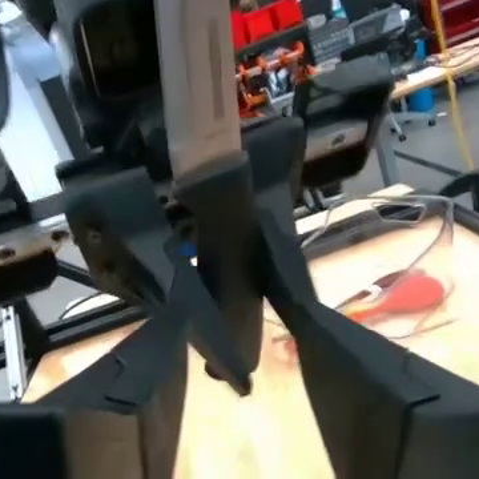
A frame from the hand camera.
How far is the blade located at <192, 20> in front of your fingers, counting only the gripper's forward direction (cm)? Digits only.
1.0
Say the move that gets the fingers lined up with the blade. (in cm)
left by 1.2; up by 6.8
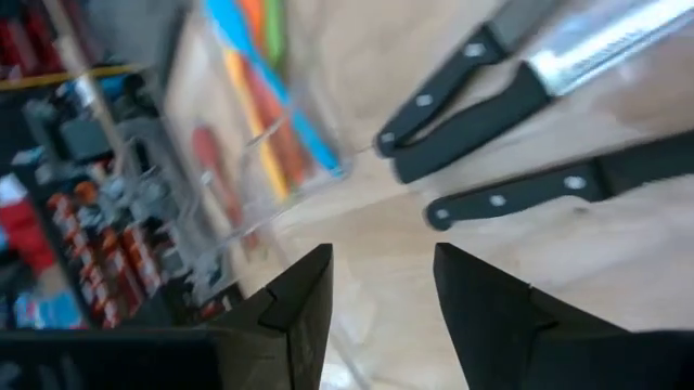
How far is the blade located at <514, 21> in front of your fingers, counting only the gripper's forward direction (cm)? Digits only.
8.2
Say the move that gets the fingers lined up with the blade located at <514, 21>. (in cm)
right by 6.6; up by 7.6
